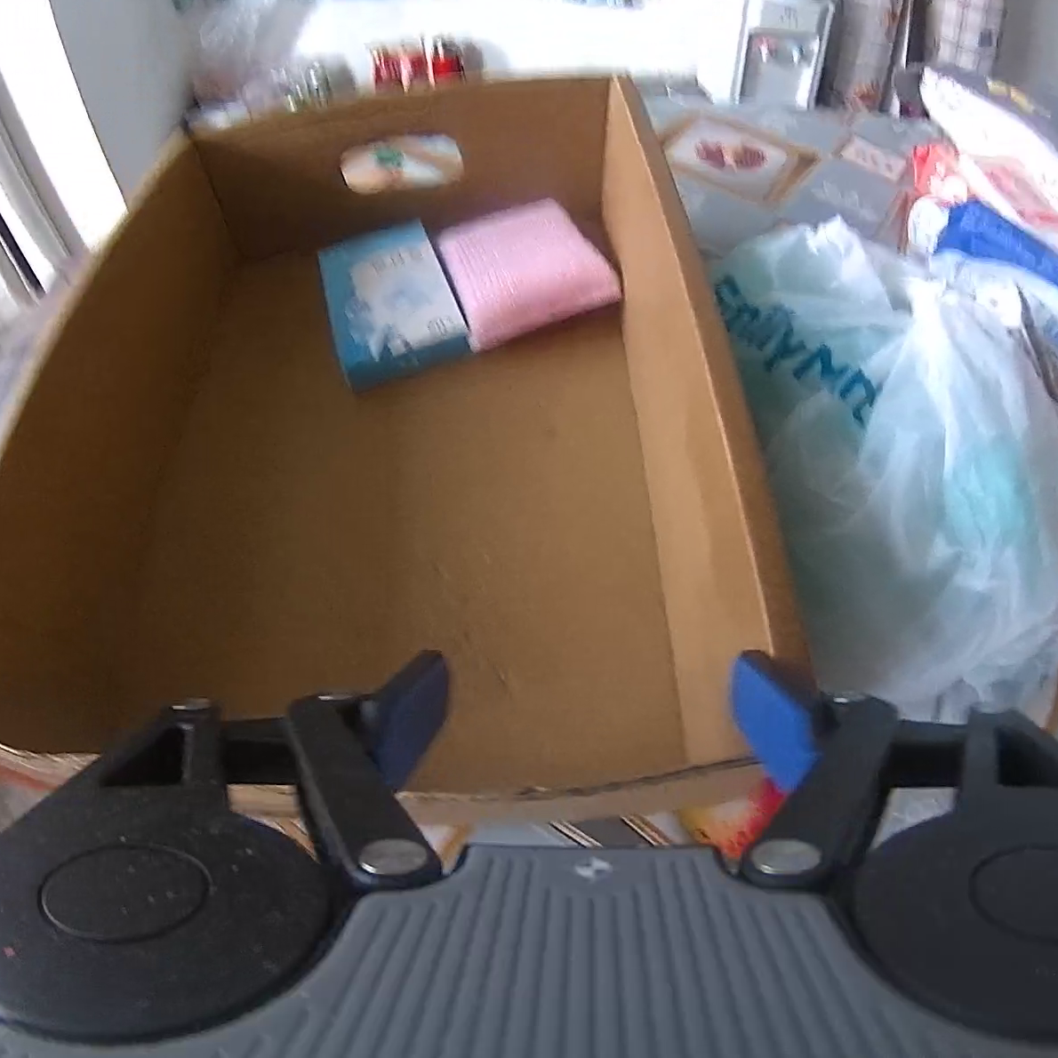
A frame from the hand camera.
Can the hand, opened 1 inch, get around the pink soft pack at (522, 269)? True or false?
False
Camera-to-brown cardboard box range? [inches]
11.6 inches
Which one is more distant from the lens: the plastic bag at (907, 426) or the blue tissue pack at (394, 313)?
The blue tissue pack
